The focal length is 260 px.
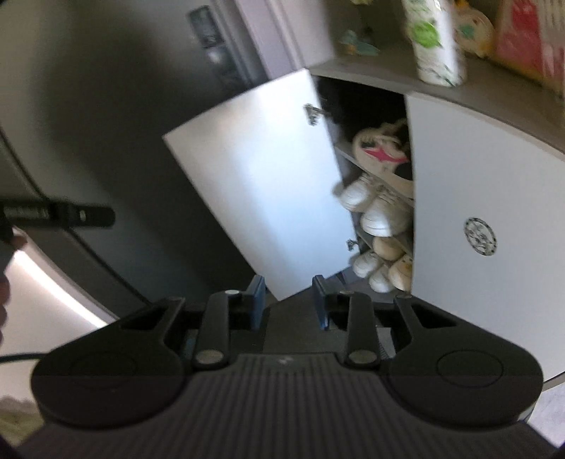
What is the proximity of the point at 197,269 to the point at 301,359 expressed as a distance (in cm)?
101.7

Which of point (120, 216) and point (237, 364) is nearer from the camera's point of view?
point (237, 364)

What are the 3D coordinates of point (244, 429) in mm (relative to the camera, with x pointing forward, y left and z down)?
(37, 8, 36)

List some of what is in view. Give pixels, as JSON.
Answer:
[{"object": "round sticker", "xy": [479, 236]}]

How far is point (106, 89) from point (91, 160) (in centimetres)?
23.4

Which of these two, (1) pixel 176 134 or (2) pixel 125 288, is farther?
(2) pixel 125 288

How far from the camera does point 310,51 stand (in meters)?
0.53

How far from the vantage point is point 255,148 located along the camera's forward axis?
616 mm

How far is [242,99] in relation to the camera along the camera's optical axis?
53.8 centimetres

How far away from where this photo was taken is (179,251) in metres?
0.93

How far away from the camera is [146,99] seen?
0.62 m

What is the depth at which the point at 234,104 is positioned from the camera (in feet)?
1.77

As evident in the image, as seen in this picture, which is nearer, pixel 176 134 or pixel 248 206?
pixel 176 134

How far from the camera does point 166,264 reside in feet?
3.09

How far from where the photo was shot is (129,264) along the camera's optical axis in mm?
889

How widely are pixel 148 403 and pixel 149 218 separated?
91.3 cm

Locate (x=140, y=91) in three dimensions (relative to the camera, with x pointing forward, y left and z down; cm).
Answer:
(60.0, 43.7, -41.2)

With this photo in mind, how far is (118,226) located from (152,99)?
460 millimetres
